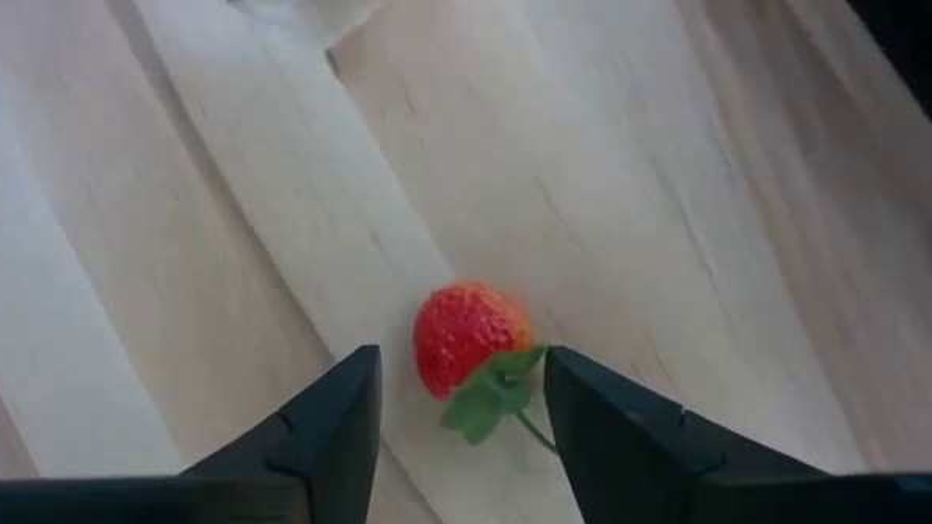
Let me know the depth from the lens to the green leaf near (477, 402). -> Around 4 inches
